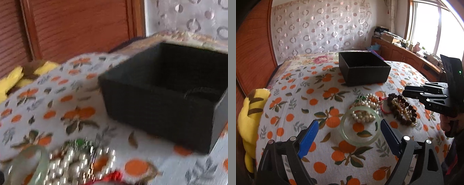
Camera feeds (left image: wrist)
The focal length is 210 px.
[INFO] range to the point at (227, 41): 1830 mm
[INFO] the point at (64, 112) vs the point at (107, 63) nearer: the point at (64, 112)
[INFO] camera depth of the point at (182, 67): 278 mm
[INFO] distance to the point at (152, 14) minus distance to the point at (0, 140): 1996 mm
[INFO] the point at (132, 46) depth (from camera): 1191 mm
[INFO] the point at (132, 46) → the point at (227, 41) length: 1202 mm
